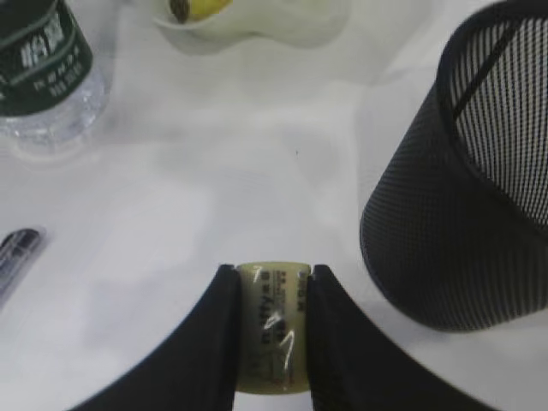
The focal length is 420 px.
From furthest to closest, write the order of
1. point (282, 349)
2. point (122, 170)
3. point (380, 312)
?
point (122, 170) > point (380, 312) > point (282, 349)

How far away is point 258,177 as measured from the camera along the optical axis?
215mm

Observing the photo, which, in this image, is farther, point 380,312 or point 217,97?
point 217,97

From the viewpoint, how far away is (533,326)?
18.7 centimetres

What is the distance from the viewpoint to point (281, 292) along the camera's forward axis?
0.107m

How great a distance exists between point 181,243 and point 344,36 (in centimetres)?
16.0

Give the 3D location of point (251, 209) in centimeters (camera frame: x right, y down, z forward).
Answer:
(-1.2, 1.0, 20.7)

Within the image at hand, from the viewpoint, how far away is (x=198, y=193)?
0.210 metres

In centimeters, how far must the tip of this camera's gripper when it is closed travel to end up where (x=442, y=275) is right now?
6.0

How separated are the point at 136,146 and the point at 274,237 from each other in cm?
8.8

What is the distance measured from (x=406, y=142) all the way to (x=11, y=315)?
17.8 cm

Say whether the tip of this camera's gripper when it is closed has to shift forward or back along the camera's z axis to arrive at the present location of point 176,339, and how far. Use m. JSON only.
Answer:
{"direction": "back", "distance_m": 0.041}

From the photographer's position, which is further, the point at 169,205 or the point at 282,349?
the point at 169,205

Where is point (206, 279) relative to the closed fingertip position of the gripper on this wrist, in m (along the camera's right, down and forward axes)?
(-0.030, 0.016, 0.071)

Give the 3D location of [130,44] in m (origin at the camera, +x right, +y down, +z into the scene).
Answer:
(-0.086, -0.086, 0.251)

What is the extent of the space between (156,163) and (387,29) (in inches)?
6.43

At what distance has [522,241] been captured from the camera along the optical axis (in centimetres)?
10.1

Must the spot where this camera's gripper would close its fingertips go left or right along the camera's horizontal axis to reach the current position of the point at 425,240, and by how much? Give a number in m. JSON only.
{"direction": "right", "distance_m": 0.050}

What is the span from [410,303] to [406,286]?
0.012 meters

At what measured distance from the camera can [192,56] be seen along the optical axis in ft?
0.816

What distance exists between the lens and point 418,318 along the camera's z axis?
181 mm

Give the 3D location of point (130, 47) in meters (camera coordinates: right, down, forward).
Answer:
(-0.086, -0.084, 0.250)

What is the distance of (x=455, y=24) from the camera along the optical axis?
0.267 meters

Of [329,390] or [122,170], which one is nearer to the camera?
[329,390]

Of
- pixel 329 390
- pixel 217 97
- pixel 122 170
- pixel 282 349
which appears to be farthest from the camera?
pixel 217 97

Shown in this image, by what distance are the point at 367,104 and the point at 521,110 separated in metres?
0.084

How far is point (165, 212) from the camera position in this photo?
205 mm
